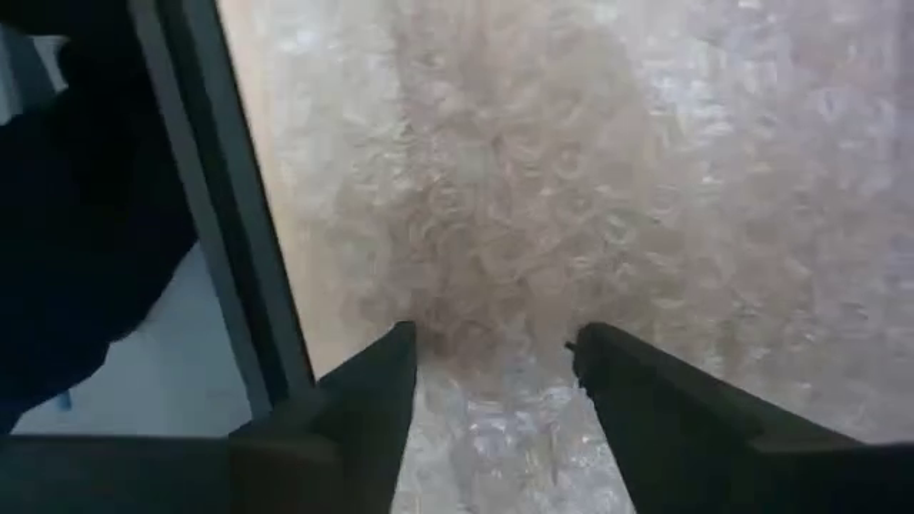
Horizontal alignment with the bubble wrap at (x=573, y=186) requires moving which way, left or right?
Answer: Right.
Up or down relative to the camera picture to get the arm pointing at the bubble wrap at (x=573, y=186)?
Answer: Up.
